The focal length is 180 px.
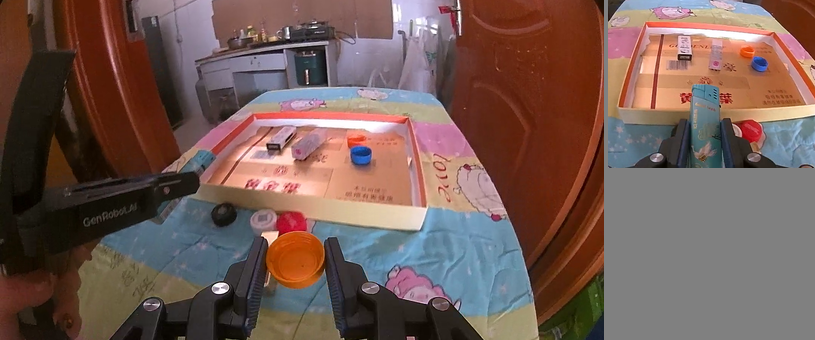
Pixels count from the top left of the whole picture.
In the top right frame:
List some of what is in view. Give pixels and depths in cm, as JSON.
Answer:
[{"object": "blue cap", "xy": [759, 63], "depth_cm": 33.1}, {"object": "shallow box", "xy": [765, 113], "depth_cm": 22.3}, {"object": "teal lighter", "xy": [704, 136], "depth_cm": 11.6}, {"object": "dark lighter", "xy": [685, 48], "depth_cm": 31.0}, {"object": "pale lighter", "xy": [715, 57], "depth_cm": 28.9}, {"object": "small orange cap", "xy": [747, 51], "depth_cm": 36.3}]

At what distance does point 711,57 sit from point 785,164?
19.9cm

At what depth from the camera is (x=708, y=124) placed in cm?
12.2

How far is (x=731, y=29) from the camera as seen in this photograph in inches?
15.03

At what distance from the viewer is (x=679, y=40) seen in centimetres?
33.1

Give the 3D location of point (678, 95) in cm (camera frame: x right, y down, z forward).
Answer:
(-4.7, 1.7, 25.1)

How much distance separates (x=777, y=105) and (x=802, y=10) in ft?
2.272

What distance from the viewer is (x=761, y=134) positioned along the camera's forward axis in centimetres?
21.5

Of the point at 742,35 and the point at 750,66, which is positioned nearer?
the point at 750,66

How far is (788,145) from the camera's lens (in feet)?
0.709

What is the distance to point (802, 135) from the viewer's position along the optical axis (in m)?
0.232

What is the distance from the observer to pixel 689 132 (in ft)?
0.389

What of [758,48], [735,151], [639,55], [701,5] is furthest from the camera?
[701,5]

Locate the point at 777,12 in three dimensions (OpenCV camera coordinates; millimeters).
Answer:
(395, -420, 932)

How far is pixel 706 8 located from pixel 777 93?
1.216 ft

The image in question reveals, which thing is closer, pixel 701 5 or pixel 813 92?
pixel 813 92

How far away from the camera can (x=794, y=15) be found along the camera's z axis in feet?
2.609
